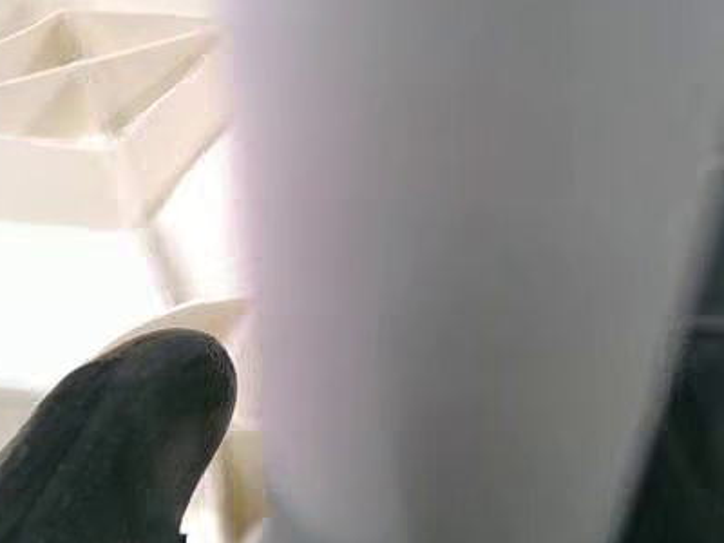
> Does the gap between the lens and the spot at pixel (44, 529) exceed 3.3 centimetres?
yes
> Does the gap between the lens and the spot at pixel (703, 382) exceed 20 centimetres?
no
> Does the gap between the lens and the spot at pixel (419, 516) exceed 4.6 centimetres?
yes
